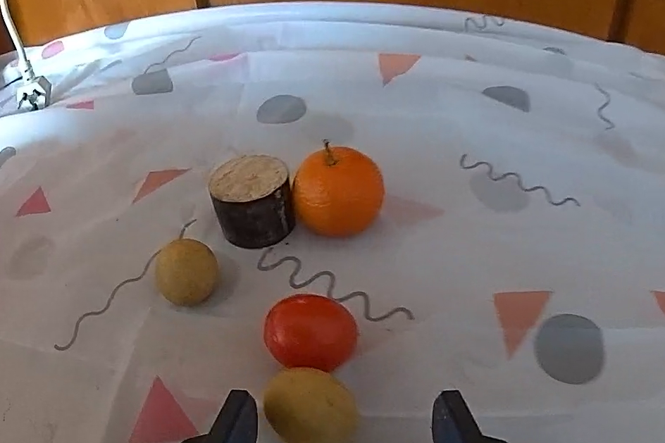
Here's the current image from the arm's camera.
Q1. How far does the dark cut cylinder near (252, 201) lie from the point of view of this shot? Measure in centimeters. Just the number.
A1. 16.9

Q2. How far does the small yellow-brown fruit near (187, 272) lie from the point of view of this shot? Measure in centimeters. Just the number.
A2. 15.7

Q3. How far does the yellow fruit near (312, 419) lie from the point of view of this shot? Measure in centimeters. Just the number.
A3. 12.0

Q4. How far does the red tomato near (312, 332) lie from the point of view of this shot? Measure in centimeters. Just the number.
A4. 13.6

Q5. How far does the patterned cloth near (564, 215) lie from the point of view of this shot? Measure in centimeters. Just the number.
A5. 19.5

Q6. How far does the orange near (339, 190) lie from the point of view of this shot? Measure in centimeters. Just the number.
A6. 16.8

